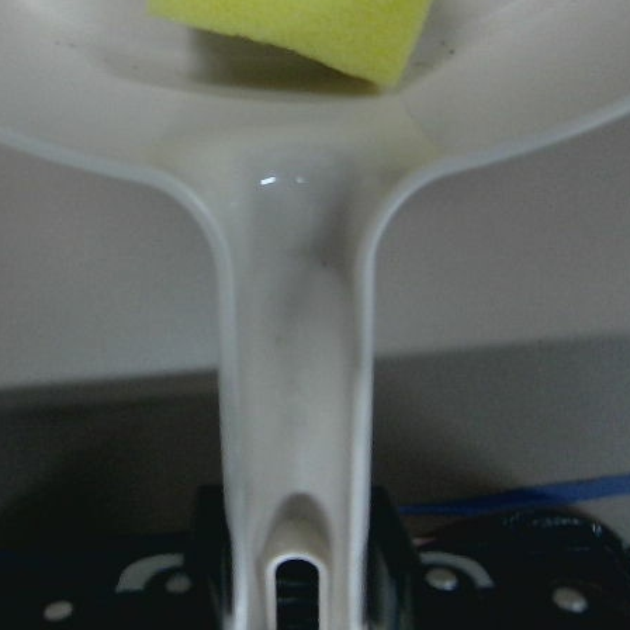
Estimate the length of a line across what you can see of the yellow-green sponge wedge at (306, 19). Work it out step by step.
Real size ≈ 6.3 cm
Opposite edges: (173, 19), (423, 19)
Size in the image = 423 - 173 = 250 px
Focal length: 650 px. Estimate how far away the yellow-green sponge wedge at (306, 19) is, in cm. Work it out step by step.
Distance = focal length × real size / size in the image = 650 × 6.3 / 250 = 16.4 cm
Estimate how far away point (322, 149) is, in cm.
16.7
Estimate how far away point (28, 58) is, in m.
0.174
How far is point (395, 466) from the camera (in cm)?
26.5
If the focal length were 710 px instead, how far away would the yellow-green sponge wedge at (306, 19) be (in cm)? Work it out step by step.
Distance = focal length × real size / size in the image = 710 × 6.3 / 250 = 17.9 cm
